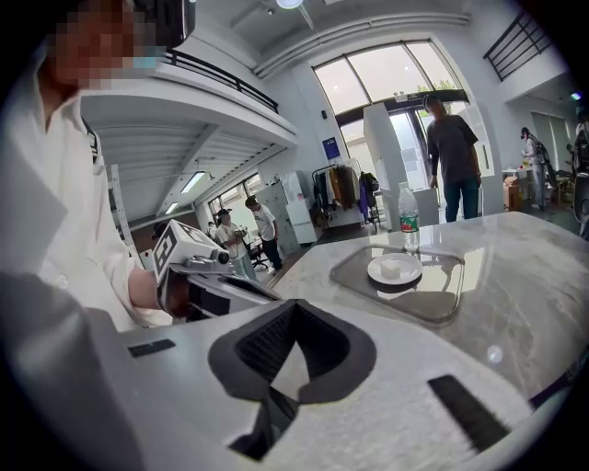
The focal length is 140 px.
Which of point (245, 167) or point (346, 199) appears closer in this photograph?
point (346, 199)

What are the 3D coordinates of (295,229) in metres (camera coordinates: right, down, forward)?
(-0.005, -0.010, 3.217)

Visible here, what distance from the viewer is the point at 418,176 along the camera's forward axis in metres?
2.39

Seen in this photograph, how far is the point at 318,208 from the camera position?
2.95 m

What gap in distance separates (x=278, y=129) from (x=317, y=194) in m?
1.59

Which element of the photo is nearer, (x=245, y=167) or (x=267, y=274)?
(x=267, y=274)

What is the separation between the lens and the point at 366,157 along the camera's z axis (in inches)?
110.32

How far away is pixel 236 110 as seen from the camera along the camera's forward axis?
1476 mm

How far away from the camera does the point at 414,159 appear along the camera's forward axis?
231.4cm

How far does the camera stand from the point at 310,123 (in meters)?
2.79

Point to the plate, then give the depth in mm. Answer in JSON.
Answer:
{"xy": [405, 273], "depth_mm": 309}

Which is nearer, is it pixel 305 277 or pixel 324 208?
pixel 305 277

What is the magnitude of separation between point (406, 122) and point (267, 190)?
12.059ft

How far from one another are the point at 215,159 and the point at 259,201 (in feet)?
4.98

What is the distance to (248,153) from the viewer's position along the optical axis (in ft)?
10.56

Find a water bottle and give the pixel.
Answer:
(409,221)

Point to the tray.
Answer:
(433, 299)

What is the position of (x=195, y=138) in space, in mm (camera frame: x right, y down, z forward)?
(-1713, -1561, 1800)

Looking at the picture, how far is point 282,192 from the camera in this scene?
312.8 centimetres

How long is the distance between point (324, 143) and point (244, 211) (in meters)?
3.37
